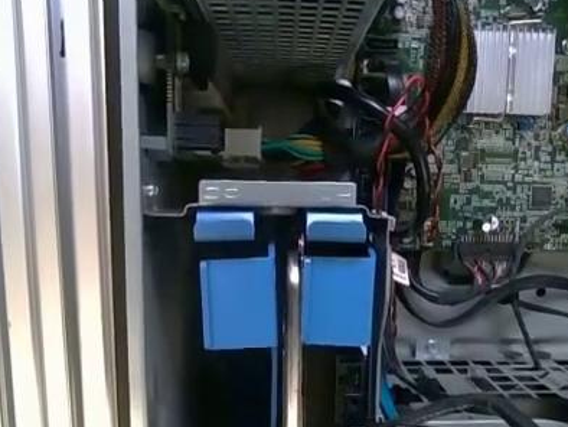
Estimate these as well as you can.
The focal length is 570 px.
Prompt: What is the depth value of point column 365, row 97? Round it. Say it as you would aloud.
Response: nine inches

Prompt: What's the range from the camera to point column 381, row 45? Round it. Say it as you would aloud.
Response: eleven inches

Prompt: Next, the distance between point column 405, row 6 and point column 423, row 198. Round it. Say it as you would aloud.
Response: four inches

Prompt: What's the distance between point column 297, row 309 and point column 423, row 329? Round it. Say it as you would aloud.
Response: six inches

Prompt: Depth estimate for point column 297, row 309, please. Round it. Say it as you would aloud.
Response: seven inches

